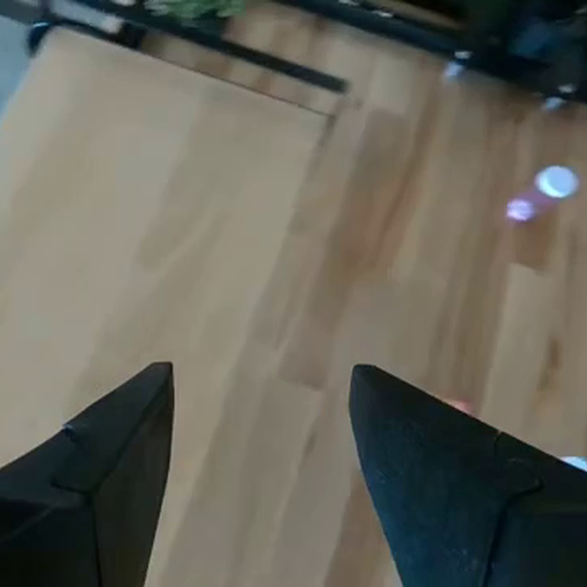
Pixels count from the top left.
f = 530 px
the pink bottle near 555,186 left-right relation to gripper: right
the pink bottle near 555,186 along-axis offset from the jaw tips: 344 mm
